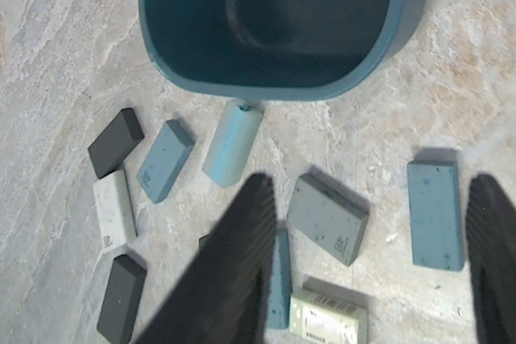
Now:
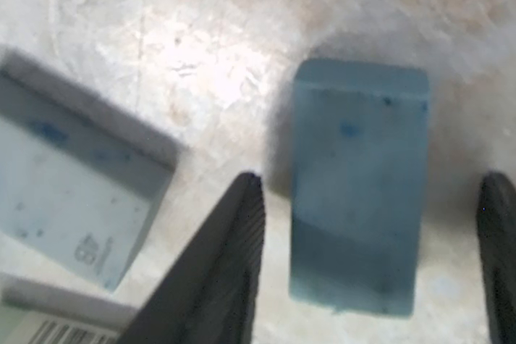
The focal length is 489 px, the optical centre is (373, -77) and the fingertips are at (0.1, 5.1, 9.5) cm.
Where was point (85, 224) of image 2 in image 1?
[338, 232]
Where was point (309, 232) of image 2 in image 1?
[416, 232]
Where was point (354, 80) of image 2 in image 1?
[427, 163]
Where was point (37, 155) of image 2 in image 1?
[323, 201]
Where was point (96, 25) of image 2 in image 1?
[341, 152]
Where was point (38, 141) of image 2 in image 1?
[323, 196]
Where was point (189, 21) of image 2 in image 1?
[372, 148]
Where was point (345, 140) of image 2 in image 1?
[425, 186]
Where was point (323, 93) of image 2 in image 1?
[415, 167]
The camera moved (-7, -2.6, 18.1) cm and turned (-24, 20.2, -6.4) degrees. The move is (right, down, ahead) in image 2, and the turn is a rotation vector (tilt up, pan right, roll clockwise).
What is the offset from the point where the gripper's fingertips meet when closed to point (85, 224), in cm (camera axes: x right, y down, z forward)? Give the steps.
Same point in image 1: (338, 232)
Lens distortion: small, but non-square pixels can throw off triangulation
Depth by eye ≈ 9.8 cm
Right of the camera ≈ -5.8 cm
Down from the camera ≈ 5.7 cm
Offset = (right, down, depth) − fingertips = (-5.8, 5.7, 9.8) − (0.1, 5.1, 9.5) = (-5.9, 0.6, 0.3) cm
Would closing now pinch that exact spot? no
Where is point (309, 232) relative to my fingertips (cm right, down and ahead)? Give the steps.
Same point in image 1: (416, 232)
Lens distortion: small, but non-square pixels can throw off triangulation
Depth by eye ≈ 9.3 cm
Right of the camera ≈ -1.2 cm
Down from the camera ≈ 5.5 cm
Offset = (right, down, depth) − fingertips = (-1.2, 5.5, 9.3) − (0.1, 5.1, 9.5) = (-1.3, 0.4, -0.2) cm
Would closing now pinch that exact spot? yes
